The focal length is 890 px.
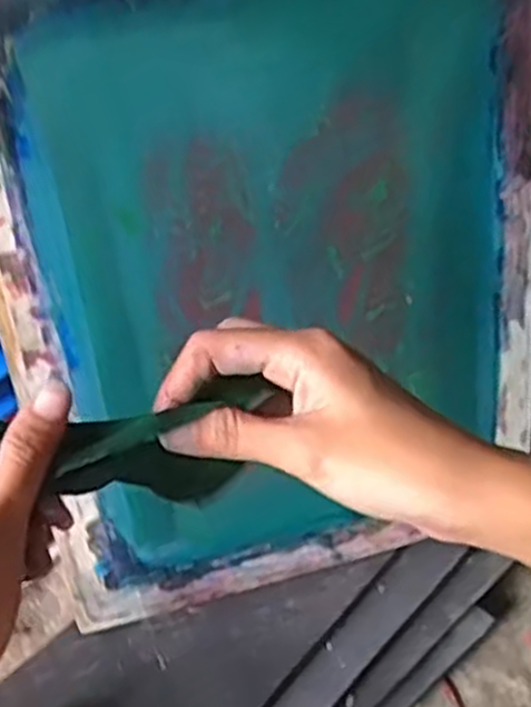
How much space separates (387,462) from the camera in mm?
296

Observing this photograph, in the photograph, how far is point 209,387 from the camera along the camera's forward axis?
32.6cm

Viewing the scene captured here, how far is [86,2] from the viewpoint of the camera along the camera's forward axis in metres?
0.484

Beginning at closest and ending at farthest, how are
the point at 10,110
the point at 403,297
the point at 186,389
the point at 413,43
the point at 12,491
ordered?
the point at 12,491 → the point at 186,389 → the point at 10,110 → the point at 413,43 → the point at 403,297

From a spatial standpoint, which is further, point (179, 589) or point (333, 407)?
point (179, 589)

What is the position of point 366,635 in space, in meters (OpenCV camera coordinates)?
(0.078, 0.218, 0.691)

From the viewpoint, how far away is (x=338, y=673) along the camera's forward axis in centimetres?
67.0

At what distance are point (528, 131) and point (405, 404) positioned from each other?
35.5 centimetres

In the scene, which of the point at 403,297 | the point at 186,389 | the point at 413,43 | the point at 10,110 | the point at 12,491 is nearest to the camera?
the point at 12,491

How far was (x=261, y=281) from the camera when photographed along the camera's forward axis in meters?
0.579

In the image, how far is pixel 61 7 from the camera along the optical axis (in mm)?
483

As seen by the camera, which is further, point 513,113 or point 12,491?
point 513,113

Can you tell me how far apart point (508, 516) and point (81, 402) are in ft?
1.156

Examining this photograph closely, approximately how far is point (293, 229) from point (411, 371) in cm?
14.3

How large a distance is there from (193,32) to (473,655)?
0.531 m

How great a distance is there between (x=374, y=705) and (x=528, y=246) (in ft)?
1.189

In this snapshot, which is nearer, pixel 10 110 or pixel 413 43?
pixel 10 110

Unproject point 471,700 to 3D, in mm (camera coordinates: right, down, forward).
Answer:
(163, 276, 715)

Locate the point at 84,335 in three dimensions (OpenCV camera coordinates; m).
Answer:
(-0.116, -0.012, 0.564)

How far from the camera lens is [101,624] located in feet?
2.177

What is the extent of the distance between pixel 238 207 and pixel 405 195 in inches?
4.54

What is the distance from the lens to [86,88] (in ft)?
1.655

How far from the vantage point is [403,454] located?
29.6 cm
